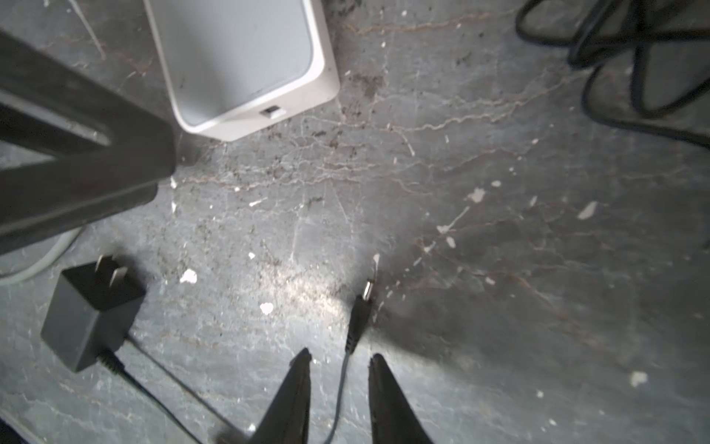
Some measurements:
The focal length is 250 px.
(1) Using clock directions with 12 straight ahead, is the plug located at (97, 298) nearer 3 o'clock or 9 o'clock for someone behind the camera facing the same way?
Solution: 9 o'clock.
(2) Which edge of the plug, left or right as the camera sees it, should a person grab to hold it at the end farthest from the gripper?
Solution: Left.
